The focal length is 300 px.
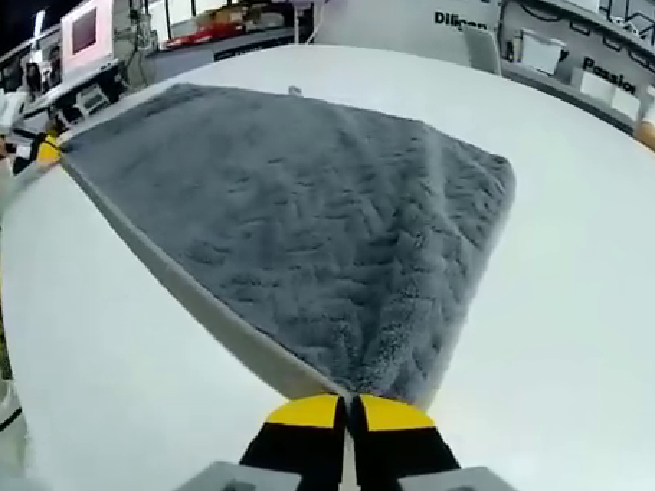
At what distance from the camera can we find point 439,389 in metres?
0.133

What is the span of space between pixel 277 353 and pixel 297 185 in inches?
5.98

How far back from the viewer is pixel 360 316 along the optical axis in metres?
0.161

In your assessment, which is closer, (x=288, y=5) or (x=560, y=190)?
(x=560, y=190)

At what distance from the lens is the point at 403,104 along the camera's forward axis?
0.428 meters

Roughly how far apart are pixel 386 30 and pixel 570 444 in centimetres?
288.4

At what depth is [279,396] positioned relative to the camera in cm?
13.6

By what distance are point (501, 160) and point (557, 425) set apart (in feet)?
0.887

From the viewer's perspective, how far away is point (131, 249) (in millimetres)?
217

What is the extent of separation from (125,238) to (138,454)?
183mm

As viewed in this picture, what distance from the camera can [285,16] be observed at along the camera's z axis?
2.118 m

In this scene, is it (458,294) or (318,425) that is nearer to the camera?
(318,425)

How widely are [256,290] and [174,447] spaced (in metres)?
0.105

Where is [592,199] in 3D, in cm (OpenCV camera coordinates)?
(30.8, -5.7, 25.3)

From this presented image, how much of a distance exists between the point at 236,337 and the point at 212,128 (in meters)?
0.310

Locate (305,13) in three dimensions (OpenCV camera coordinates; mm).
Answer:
(-231, -2019, 2078)

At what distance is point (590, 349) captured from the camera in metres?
0.133

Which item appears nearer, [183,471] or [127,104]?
[183,471]

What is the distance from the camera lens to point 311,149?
0.309 metres

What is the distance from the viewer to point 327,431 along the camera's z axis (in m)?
0.079

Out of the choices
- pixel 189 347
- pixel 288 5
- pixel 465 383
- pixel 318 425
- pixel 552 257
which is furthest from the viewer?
pixel 288 5

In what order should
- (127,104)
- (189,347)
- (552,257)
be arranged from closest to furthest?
(189,347) → (552,257) → (127,104)

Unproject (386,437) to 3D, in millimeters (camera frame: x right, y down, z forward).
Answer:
(16, 56, 75)
